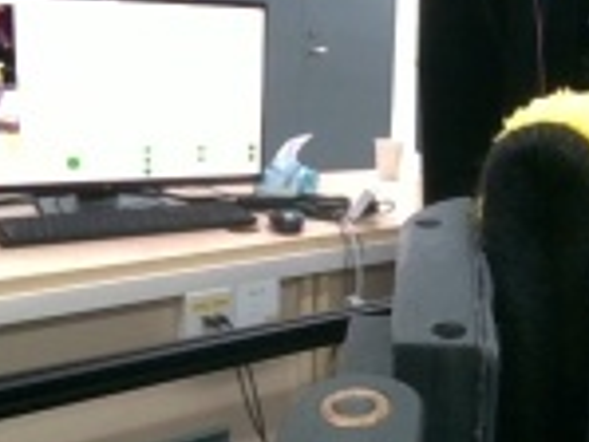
Which of the two, the point at [148, 230] or the point at [326, 73], is further from the camera?
Answer:
the point at [326, 73]
Is the point at [389, 167] or is the point at [270, 424] the farther one from the camera?
Answer:
the point at [389, 167]
Can you tell how far the point at [563, 13] is from the camera?
Answer:
123 cm
Find the depth of the point at [73, 388].
Answer:
100 cm
In this picture, how far from the camera is the point at [13, 163]?
Answer:
158 cm
Estimate the true distance between the point at [13, 163] and the point at [270, 424].
Answer:
64 cm
